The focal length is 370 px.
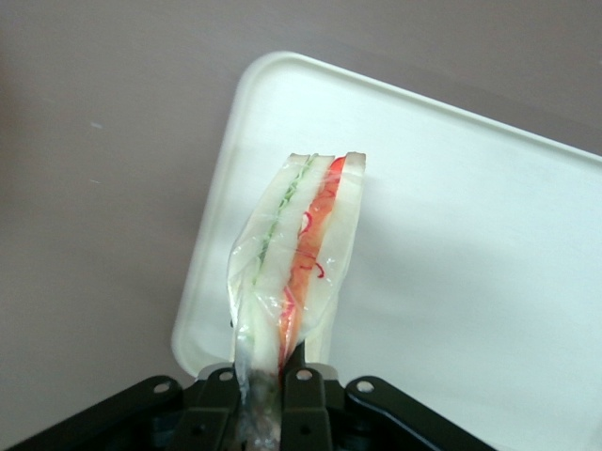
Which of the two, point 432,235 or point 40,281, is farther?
point 40,281

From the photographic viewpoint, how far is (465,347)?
0.30 meters

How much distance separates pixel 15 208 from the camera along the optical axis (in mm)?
293

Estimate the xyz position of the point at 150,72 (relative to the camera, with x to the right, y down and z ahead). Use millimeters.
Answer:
(-112, -116, 266)

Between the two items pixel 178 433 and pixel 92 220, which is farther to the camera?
pixel 92 220

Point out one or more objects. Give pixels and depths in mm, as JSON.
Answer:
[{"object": "sandwich", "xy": [299, 252], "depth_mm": 141}]

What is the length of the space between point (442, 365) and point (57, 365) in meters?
0.33

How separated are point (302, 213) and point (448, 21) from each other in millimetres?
195

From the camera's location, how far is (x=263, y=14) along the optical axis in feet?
0.83

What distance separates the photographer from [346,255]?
0.15 m

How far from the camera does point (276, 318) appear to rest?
0.13m

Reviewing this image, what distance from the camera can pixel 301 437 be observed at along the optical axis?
0.08 meters

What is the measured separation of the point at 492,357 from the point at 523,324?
0.04 meters

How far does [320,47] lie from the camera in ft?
0.84

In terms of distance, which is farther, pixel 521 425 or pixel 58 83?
pixel 521 425

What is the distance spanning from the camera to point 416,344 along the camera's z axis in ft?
0.98

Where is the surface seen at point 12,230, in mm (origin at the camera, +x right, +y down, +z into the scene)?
(-238, 0, 297)

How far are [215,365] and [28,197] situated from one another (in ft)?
0.86
